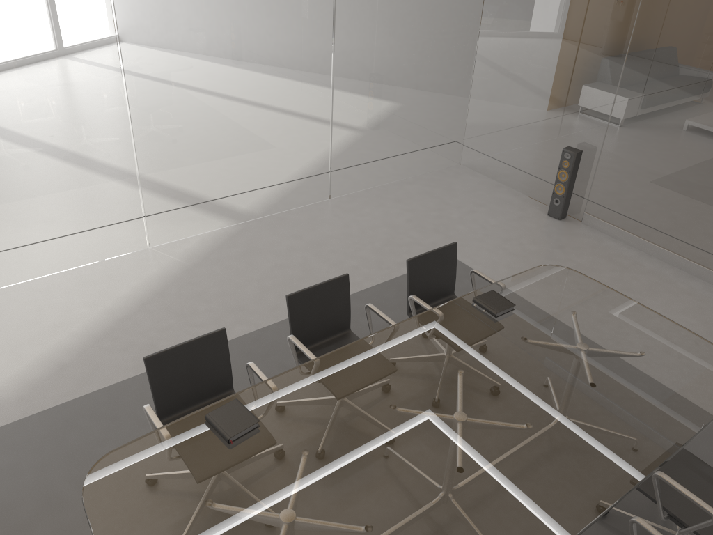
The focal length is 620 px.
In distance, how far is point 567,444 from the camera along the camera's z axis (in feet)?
8.72

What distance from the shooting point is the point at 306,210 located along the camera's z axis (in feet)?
19.9

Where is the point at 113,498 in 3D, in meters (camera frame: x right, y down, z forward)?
(-0.91, 0.87, 2.32)

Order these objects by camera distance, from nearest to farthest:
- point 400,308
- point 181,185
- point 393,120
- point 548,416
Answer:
point 548,416 < point 400,308 < point 181,185 < point 393,120

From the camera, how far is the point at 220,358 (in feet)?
10.3

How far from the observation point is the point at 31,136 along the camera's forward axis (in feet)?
14.3

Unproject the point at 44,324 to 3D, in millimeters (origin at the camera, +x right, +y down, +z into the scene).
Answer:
(-2194, 404, 4339)

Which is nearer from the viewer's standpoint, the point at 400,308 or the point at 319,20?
the point at 400,308

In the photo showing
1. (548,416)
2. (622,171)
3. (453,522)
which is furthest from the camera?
(622,171)

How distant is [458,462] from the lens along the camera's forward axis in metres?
2.54

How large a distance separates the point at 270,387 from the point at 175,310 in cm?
194

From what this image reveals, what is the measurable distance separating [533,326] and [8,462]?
115 inches

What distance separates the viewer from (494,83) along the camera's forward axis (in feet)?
21.3

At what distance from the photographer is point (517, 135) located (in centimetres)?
645

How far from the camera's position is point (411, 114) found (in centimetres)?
645

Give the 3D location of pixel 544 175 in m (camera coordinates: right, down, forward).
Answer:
(1.92, -0.94, 6.32)

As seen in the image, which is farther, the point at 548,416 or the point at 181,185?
the point at 181,185

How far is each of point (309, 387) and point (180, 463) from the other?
2.20 ft

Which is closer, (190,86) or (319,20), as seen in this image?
(190,86)

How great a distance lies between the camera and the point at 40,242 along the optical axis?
4.72 m

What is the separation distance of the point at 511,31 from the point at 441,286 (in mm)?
3414

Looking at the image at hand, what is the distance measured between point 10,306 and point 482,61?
5.02 m

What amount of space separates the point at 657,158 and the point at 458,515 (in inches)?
163
